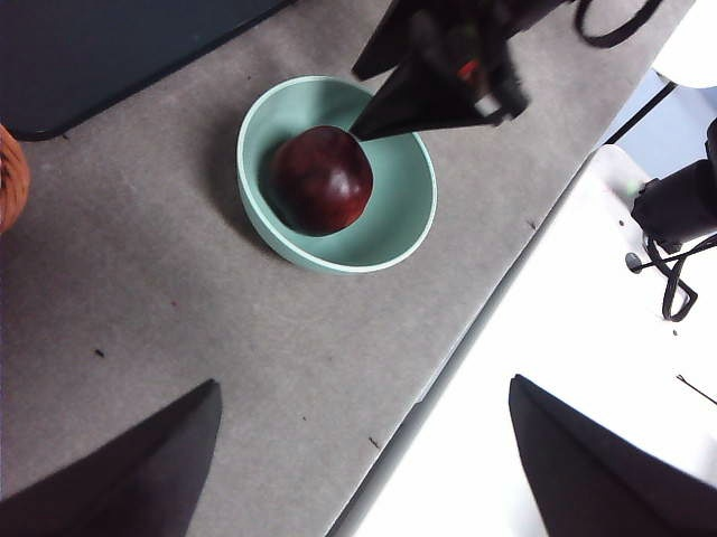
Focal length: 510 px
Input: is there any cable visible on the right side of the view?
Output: Yes, a black one
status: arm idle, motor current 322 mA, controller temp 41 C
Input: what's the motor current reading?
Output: 322 mA
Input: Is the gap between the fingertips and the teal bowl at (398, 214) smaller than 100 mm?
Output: no
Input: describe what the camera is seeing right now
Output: A dark red round fruit sits in a pale green bowl on a grey-brown surface, with a black gripper reaching in from the top and a white surface with black equipment to the right.
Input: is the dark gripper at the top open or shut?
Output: Open
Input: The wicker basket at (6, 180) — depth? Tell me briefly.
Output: 206 mm or so.
